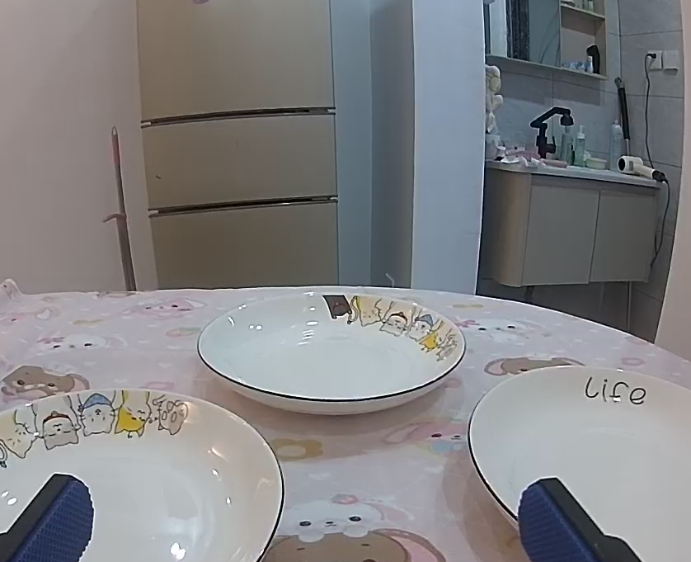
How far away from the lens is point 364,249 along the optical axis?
1.947 metres

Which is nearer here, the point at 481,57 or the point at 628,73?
the point at 481,57

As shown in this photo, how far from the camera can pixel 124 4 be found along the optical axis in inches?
58.49

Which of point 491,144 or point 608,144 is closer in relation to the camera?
point 491,144

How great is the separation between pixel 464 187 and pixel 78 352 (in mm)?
1319

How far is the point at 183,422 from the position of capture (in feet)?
0.884

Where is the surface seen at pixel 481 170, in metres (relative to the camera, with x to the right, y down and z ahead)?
(0.425, -0.347, 1.517)

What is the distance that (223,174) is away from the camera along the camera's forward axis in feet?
4.224

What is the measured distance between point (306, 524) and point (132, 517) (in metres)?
0.086

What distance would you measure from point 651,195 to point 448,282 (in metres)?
0.926

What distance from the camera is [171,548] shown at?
0.195 metres

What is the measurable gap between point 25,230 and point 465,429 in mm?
1827

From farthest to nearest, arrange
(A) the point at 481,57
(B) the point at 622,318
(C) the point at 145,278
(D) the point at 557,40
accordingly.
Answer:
(B) the point at 622,318, (D) the point at 557,40, (C) the point at 145,278, (A) the point at 481,57

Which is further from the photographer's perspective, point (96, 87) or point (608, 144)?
point (608, 144)

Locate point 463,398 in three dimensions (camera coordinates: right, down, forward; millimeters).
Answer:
(85, 82, 349)

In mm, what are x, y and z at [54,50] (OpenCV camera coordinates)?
(-1010, -859, 1466)

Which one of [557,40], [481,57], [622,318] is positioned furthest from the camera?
[622,318]

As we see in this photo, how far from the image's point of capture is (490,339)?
454mm

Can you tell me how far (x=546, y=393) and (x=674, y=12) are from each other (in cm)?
213.2

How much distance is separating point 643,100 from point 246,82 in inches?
66.72

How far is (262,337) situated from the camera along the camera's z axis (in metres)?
0.422

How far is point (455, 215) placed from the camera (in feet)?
5.052

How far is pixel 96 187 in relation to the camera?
1.627 metres
